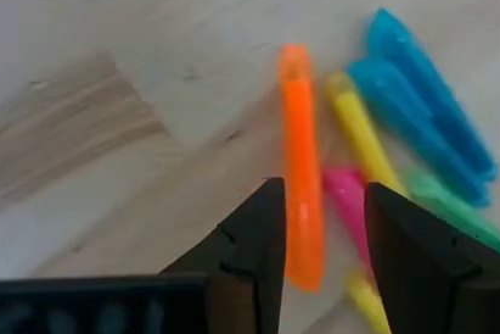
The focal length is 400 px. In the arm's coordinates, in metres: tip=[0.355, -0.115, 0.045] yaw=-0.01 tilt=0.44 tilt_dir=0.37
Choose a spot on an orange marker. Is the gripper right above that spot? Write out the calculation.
Orange marker: pixel (303, 168)
Where the gripper would land: (291, 171)
Gap right in the image: about 0.005 m
Gap up in the image: about 0.000 m
Image right, in the arm's axes = (cos(yaw), sin(yaw)) = (cos(-0.01), sin(-0.01)) = (1.000, -0.010)
Image up, in the arm's axes = (-sin(yaw), cos(yaw)) = (0.010, 1.000)
Move = gap right * image right + gap up * image up = 0.005 * (1.000, -0.010) + 0.000 * (0.010, 1.000) = (0.005, 0.000) m
Target = tip + move = (0.355, -0.115) + (0.005, 0.000) = (0.360, -0.115) m
Length of the move = sqrt(0.005^2 + 0.000^2) = 0.005 m
Lined up (within 0.02 m)? 0.005 < 0.02, so yes
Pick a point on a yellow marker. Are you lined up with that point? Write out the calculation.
Yellow marker: pixel (343, 96)
Where the gripper would land: (291, 171)
Gap right in the image: about 0.020 m
Gap up in the image: about 0.024 m
Image right, in the arm's axes = (cos(yaw), sin(yaw)) = (cos(-0.01), sin(-0.01)) = (1.000, -0.010)
Image up, in the arm's axes = (-sin(yaw), cos(yaw)) = (0.010, 1.000)
Move = gap right * image right + gap up * image up = 0.020 * (1.000, -0.010) + 0.024 * (0.010, 1.000) = (0.020, 0.024) m
Target = tip + move = (0.355, -0.115) + (0.020, 0.024) = (0.375, -0.091) m
Length of the move = sqrt(0.020^2 + 0.024^2) = 0.031 m
Lined up (within 0.02 m)? 0.031 >= 0.02, so no
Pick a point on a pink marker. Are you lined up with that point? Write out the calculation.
Pink marker: pixel (343, 181)
Where the gripper would land: (291, 171)
Gap right in the image: about 0.021 m
Gap up in the image: about -0.006 m
Image right, in the arm's axes = (cos(yaw), sin(yaw)) = (cos(-0.01), sin(-0.01)) = (1.000, -0.010)
Image up, in the arm's axes = (-sin(yaw), cos(yaw)) = (0.010, 1.000)
Move = gap right * image right + gap up * image up = 0.021 * (1.000, -0.010) + (-0.006) * (0.010, 1.000) = (0.021, -0.006) m
Target = tip + move = (0.355, -0.115) + (0.021, -0.006) = (0.376, -0.121) m
Length of the move = sqrt(0.021^2 + (-0.006)^2) = 0.022 m
Lined up (within 0.02 m)? 0.022 >= 0.02, so no
